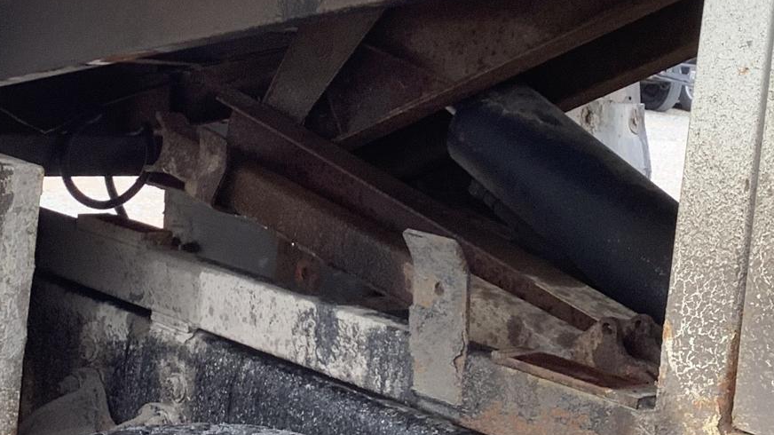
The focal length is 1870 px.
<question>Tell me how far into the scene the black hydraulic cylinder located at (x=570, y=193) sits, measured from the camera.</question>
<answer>Around 234 cm.</answer>
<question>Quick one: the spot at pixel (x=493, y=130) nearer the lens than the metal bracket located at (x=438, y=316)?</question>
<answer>No.</answer>
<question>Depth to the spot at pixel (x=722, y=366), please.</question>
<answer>Around 147 cm.</answer>
